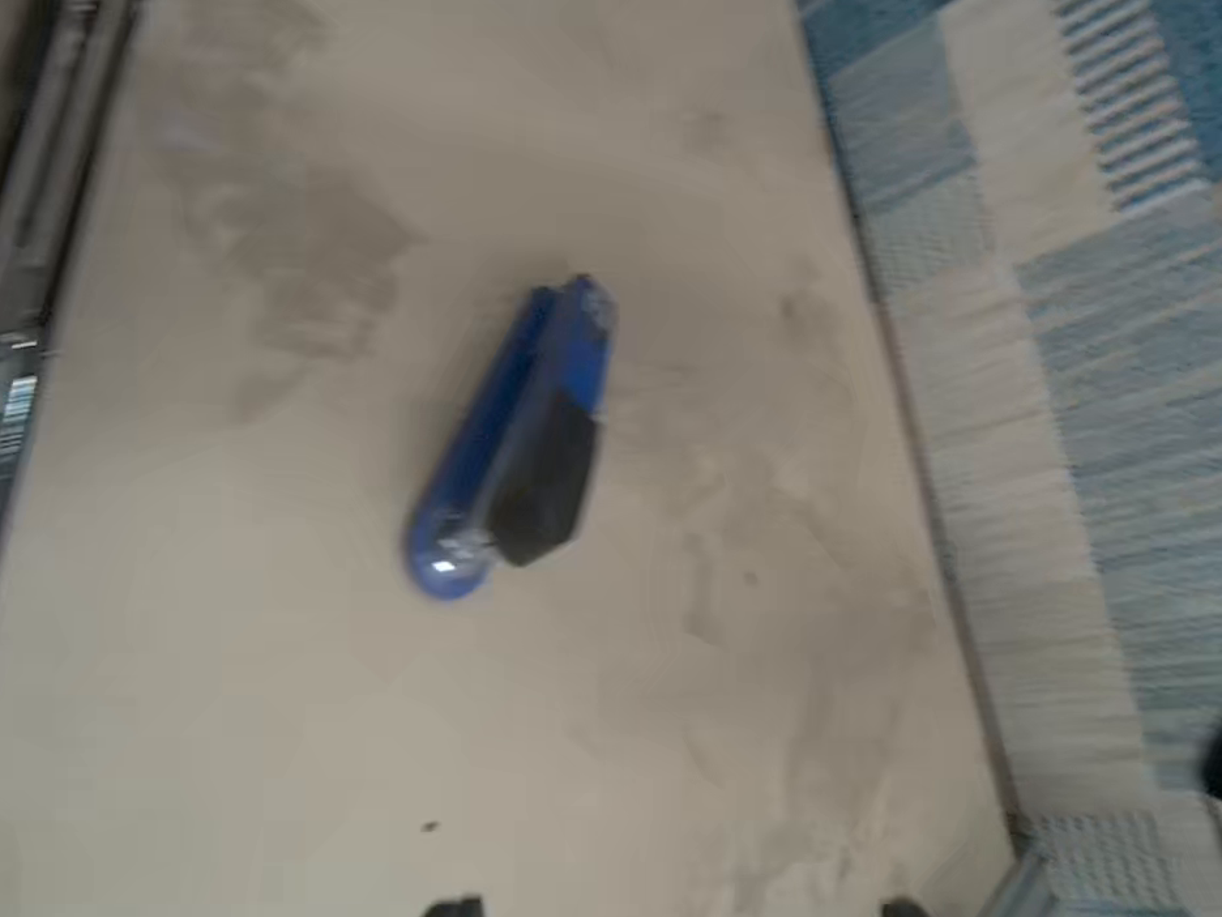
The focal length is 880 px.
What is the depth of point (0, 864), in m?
0.224
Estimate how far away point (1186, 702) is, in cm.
65.5
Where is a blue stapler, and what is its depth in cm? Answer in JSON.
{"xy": [501, 504], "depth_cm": 31.0}
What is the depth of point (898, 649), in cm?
61.5
